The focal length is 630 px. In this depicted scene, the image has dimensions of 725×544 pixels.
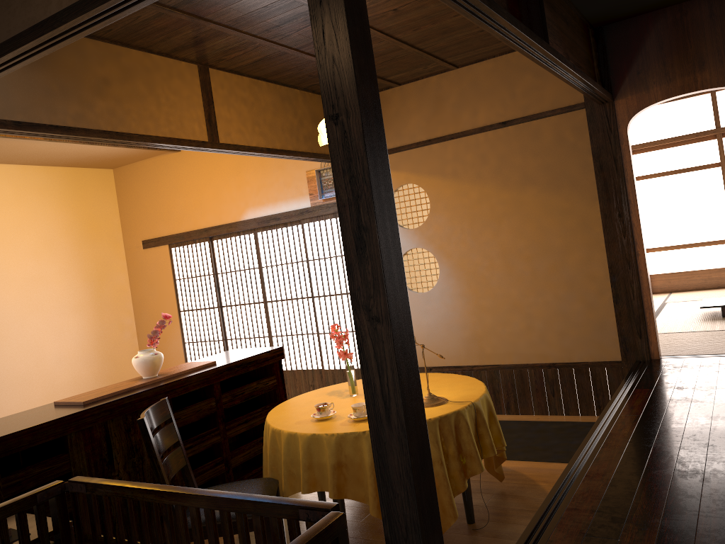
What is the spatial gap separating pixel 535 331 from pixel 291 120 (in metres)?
2.71

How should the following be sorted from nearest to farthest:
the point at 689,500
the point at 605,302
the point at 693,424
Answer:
the point at 689,500
the point at 693,424
the point at 605,302

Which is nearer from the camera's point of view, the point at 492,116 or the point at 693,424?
the point at 693,424

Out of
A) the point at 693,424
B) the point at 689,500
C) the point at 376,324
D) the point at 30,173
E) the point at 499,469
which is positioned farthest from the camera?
the point at 30,173

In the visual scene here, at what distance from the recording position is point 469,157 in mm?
5453

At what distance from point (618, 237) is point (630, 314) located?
0.60 m

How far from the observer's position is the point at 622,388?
4.14 m

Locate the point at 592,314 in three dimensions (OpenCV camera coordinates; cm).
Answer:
(184, 49, 501)

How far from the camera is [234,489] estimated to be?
3.14 meters

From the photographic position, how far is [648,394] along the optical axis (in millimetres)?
3900

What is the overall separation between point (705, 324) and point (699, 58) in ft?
8.70

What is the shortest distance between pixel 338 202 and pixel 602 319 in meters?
4.01

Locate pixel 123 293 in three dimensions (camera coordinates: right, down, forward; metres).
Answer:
(-2.97, 0.49, 7.81)

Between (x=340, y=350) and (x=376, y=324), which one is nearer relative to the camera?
(x=376, y=324)

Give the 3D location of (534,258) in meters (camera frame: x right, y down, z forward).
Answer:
(1.43, 0.04, 5.23)

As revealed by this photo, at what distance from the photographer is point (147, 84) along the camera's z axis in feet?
13.1

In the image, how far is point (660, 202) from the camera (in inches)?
482

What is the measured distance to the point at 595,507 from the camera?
248 cm

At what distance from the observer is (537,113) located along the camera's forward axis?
5.12 meters

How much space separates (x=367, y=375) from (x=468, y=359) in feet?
13.8

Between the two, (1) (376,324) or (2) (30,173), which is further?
(2) (30,173)

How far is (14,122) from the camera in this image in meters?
3.21

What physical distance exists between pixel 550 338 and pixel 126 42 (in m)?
3.86
